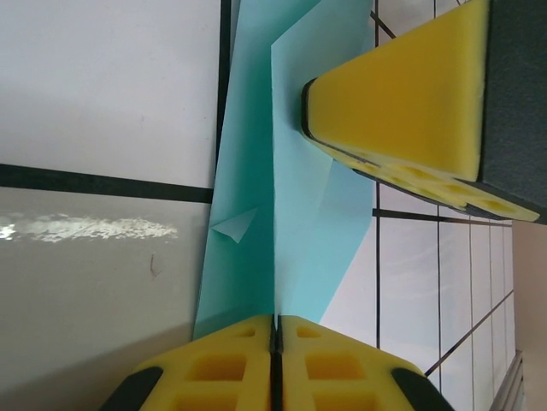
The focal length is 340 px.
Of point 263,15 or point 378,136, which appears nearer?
point 378,136

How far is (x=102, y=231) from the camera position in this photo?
0.230 feet

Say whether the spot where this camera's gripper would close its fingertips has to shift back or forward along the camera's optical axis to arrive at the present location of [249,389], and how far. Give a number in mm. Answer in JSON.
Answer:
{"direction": "back", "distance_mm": 35}

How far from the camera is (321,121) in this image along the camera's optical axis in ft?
0.278

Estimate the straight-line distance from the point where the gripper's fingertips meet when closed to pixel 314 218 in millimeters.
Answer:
39

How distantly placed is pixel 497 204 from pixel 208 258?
0.073 metres

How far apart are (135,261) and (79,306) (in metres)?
0.014

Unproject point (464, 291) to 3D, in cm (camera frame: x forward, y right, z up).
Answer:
(29.3, 16.8, -7.3)

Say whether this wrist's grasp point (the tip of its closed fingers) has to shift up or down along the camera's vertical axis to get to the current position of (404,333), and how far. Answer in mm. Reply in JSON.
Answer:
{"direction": "down", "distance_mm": 37}

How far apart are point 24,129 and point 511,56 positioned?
92mm

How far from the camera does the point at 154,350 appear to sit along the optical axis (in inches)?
3.06

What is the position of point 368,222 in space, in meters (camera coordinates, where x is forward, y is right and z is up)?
(0.159, 0.046, -0.007)

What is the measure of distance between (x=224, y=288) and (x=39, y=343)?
0.143ft

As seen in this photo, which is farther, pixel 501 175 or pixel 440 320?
pixel 440 320

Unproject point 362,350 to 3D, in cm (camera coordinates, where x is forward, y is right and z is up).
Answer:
(7.1, 1.9, -3.0)

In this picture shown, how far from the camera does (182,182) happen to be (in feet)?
0.278

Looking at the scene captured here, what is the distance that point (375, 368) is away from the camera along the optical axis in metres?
0.064

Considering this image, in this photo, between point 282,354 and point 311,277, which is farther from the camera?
point 311,277

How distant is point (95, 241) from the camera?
0.226ft

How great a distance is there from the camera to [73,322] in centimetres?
6.5

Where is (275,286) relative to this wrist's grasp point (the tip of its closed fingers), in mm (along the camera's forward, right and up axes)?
(7, 0, 11)

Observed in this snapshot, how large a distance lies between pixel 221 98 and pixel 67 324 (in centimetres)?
6.6

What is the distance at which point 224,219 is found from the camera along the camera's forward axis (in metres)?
0.094

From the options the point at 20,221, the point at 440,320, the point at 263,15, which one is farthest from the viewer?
the point at 440,320

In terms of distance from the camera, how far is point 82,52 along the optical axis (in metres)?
0.068

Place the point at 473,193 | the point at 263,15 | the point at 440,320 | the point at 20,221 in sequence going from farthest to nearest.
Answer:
the point at 440,320, the point at 263,15, the point at 473,193, the point at 20,221
